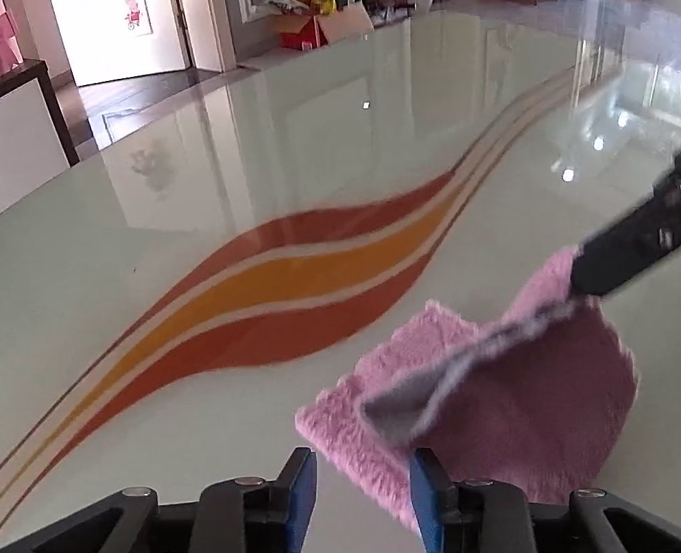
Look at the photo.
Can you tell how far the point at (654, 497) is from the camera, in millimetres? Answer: Close to 186mm.
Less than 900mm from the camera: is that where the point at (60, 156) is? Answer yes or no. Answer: No.
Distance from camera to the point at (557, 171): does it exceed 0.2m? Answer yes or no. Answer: Yes.
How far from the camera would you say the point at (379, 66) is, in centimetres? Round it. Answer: Its depth is about 60cm.
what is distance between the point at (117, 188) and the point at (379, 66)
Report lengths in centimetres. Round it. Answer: That's roughly 34cm.
